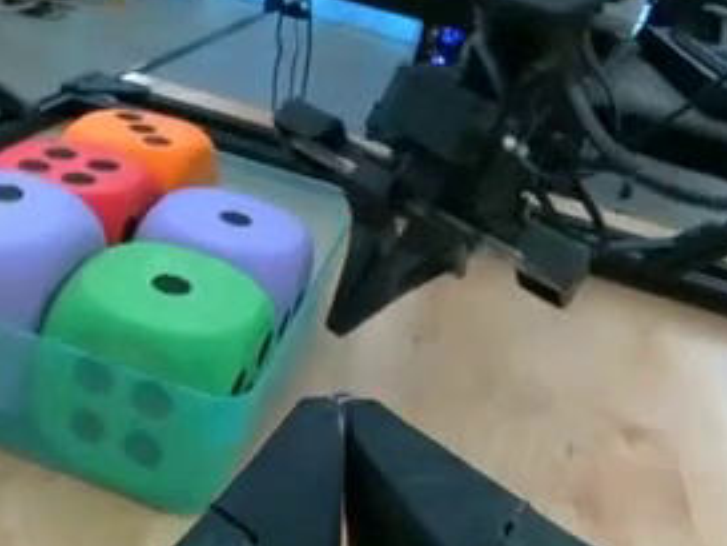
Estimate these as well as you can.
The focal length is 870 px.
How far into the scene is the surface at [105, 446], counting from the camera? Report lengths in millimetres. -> Roughly 335 mm.
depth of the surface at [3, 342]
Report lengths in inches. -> Roughly 12.6 in.
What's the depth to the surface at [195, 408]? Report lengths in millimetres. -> Roughly 320 mm.
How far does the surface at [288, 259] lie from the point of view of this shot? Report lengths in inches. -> Roughly 16.0 in.
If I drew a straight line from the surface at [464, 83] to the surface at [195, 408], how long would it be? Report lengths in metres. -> Roughly 0.208 m.
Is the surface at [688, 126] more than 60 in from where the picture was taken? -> No.
